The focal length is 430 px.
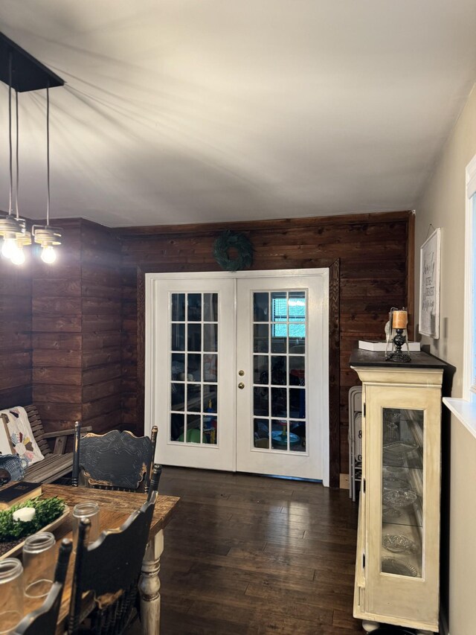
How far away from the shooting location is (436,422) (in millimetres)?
2154

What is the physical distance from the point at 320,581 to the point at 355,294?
7.92 ft

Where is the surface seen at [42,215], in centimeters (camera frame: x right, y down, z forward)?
(-187, -97, 412)

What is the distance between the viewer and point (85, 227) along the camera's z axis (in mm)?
4164

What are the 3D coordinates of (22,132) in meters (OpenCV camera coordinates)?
(-1.11, -0.95, 2.23)

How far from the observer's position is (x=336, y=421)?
4.13 meters

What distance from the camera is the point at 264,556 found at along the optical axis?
2904mm

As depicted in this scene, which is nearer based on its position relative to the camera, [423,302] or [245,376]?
[423,302]

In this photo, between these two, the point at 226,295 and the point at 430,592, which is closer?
the point at 430,592

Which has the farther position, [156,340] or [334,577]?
[156,340]

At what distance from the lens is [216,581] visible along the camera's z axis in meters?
2.63

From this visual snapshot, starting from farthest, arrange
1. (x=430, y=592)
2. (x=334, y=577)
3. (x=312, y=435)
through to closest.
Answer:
1. (x=312, y=435)
2. (x=334, y=577)
3. (x=430, y=592)

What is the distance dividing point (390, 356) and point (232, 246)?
7.72 feet

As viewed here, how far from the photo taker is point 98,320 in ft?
14.1

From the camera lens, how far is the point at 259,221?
14.0 feet

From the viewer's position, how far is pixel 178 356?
15.4 feet

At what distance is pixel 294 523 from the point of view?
3.37 meters

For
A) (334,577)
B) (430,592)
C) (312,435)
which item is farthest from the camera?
(312,435)

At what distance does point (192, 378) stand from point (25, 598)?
333 cm

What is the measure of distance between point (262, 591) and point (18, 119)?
2.86 m

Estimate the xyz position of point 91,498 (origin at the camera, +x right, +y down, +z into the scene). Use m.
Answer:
(-0.71, 0.87, 2.09)

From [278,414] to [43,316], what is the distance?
2.49 meters

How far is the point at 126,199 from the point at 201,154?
3.84 ft
